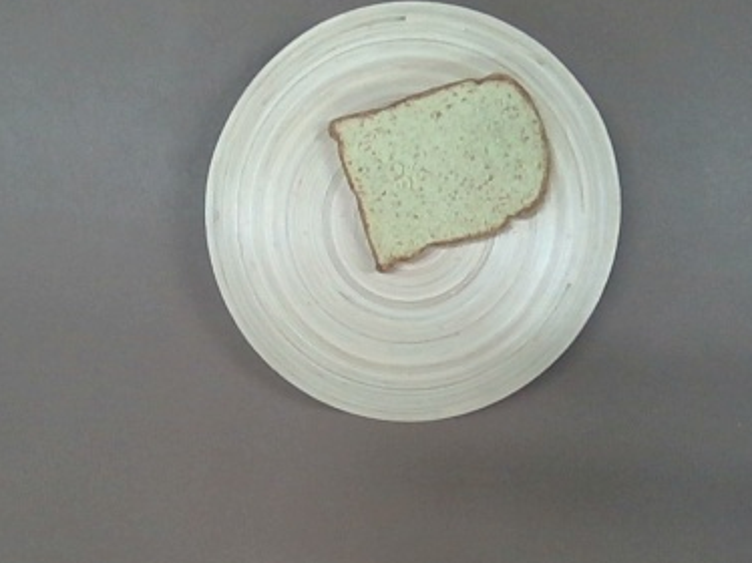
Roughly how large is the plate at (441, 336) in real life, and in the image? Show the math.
Physical span ≈ 30.6 cm
Opposite edges: (264, 358), (560, 63)
Span in the image = √((560 − 264)² + (358 − 63)²) = 418 px
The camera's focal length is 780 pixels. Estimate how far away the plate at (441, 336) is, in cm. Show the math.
Distance = focal length × physical span ÷ span in the image = 780 × 30.6 ÷ 418 = 57.1 cm
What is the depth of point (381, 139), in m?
0.57
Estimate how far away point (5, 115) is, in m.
0.61
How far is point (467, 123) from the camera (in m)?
0.56
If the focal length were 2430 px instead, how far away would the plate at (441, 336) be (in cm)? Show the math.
Distance = focal length × physical span ÷ span in the image = 2430 × 30.6 ÷ 418 = 177.9 cm
